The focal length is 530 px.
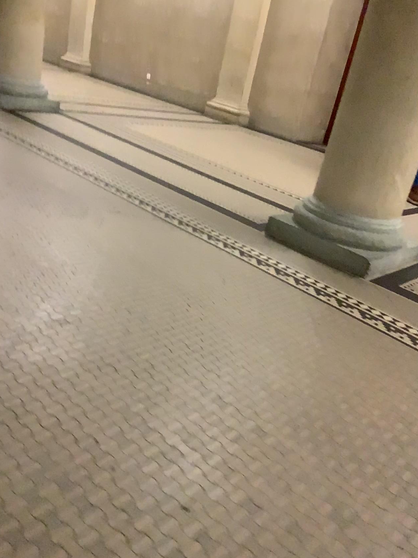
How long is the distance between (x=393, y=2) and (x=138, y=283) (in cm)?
191

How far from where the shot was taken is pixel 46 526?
1100 mm

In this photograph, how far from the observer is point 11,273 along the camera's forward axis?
2.15 metres

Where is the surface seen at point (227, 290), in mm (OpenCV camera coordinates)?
(84, 55, 2422)

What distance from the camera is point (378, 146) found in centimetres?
287

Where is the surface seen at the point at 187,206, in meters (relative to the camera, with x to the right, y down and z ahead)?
(-0.15, -0.49, 3.61)

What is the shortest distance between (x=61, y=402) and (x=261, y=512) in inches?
24.5

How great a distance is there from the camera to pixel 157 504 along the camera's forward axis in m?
1.22

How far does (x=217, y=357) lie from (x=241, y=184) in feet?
9.22

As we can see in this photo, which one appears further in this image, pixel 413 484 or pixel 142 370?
pixel 142 370

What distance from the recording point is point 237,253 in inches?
115

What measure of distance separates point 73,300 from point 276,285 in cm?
103

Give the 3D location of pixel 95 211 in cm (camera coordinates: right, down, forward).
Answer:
(-67, -40, 314)

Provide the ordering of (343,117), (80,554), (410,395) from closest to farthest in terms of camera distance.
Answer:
(80,554)
(410,395)
(343,117)

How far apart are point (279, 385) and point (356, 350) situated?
0.50 metres

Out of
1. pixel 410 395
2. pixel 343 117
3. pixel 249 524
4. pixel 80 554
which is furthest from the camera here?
pixel 343 117

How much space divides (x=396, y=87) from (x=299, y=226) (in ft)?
3.00

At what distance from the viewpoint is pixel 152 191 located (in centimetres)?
380

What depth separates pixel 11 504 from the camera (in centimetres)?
114

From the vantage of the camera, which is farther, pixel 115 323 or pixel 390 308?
pixel 390 308

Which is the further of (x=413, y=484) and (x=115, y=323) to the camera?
(x=115, y=323)

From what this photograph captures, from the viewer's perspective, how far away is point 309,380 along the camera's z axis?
73.1 inches

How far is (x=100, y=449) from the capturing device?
1.34m
